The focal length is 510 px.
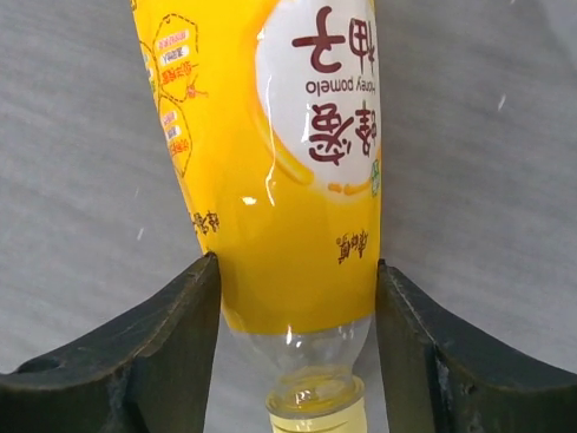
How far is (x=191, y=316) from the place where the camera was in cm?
10.1

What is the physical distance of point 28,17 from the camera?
19.2cm

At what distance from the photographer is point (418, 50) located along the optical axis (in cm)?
17.2

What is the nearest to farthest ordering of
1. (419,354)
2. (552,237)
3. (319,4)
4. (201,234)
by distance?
1. (419,354)
2. (319,4)
3. (201,234)
4. (552,237)

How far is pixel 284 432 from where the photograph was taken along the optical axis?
15.0cm

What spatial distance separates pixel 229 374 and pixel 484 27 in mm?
151

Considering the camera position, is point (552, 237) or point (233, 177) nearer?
point (233, 177)

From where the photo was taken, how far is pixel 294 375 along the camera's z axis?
0.146m

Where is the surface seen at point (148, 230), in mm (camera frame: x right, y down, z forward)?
(-51, 5, 189)

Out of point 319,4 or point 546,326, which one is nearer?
point 319,4

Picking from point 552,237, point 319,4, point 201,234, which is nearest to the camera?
point 319,4

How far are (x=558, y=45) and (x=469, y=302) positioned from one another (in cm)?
9.1

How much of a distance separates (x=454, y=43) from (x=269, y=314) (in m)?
0.109

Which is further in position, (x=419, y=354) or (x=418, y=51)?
(x=418, y=51)

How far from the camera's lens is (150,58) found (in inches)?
5.59

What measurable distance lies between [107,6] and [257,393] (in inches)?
5.95

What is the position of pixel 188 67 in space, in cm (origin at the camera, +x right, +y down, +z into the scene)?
(-2.6, -3.8, 13.2)

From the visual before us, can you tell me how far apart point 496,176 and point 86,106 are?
0.149 metres

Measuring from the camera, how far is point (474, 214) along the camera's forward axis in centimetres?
17.2

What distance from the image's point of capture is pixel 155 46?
0.139 meters

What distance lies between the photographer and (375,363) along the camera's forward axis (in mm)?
179

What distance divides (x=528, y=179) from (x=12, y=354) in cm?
20.1

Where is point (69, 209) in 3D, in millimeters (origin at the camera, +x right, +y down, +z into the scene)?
(-82, -3, 193)
